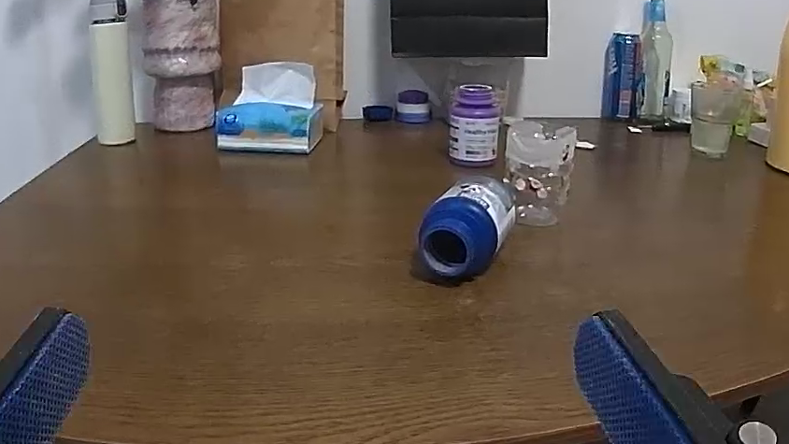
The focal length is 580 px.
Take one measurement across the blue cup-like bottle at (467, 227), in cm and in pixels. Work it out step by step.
Physical span ≈ 6.2 cm
Edge pixels: (431, 206), (499, 247)
Span in the image = √((499 - 431)² + (247 - 206)²) = 79 px
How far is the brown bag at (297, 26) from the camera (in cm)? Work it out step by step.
Physical span ≈ 20.9 cm
Edge pixels: (221, 27), (343, 26)
Span in the image = √((343 - 221)² + (27 - 26)²) = 122 px
Distance from the camera = focal length × physical span / span in the image = 580 × 20.9 / 122 = 99.4 cm
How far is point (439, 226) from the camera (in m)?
0.42
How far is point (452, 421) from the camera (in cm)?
27.8
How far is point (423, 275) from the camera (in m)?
0.44
